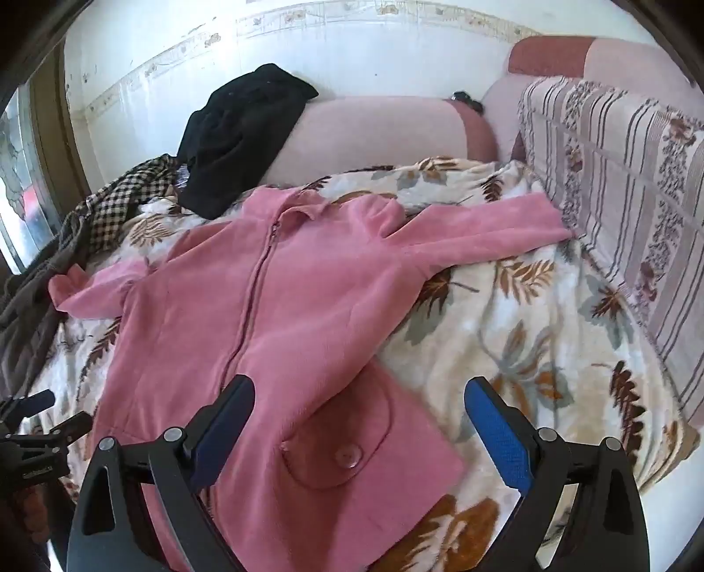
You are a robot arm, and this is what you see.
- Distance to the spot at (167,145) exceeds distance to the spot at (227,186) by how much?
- Around 186 millimetres, I think.
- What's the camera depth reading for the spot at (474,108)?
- Depth: 547 millimetres.
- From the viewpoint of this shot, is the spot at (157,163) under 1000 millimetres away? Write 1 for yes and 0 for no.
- 1
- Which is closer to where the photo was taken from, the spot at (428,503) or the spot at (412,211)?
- Going with the spot at (428,503).
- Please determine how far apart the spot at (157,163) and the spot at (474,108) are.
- approx 920 millimetres
